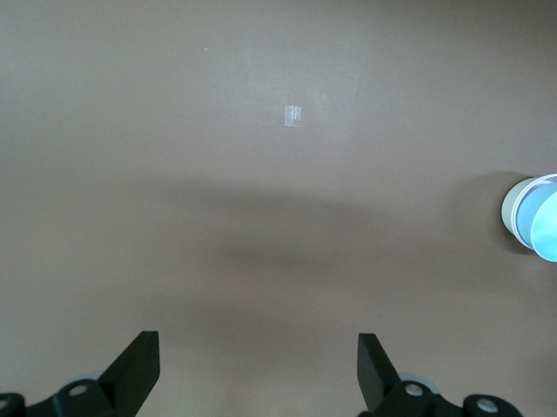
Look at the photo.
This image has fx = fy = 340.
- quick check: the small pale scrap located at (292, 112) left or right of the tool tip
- right
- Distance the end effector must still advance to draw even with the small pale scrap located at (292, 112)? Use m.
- ~0.361 m
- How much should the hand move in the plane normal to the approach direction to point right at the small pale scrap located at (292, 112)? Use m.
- right by 0.027 m and up by 0.182 m
